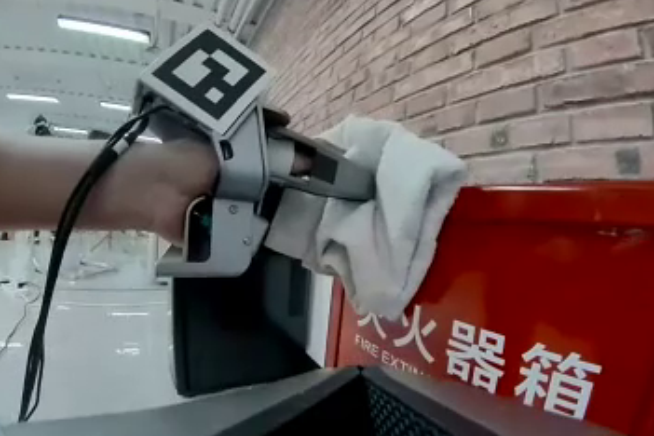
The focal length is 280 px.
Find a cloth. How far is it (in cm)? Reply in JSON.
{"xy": [377, 245], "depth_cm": 22.7}
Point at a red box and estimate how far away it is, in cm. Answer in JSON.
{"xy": [591, 271], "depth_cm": 12.9}
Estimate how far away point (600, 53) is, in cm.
30.5
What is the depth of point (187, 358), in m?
0.635
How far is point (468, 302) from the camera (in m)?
0.191
